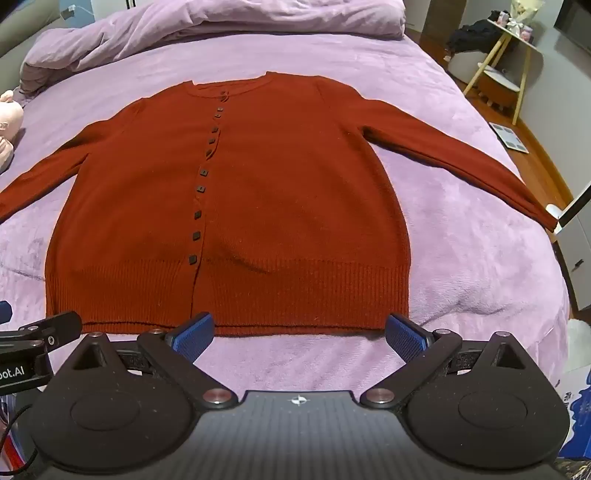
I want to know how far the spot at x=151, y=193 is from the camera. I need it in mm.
317 mm

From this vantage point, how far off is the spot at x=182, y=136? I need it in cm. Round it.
38 cm

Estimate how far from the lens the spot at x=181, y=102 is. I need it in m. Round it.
0.44 m

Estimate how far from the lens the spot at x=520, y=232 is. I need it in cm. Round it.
31 cm

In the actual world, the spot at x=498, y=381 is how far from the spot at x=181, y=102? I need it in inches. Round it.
23 in

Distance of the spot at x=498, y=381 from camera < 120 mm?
Yep

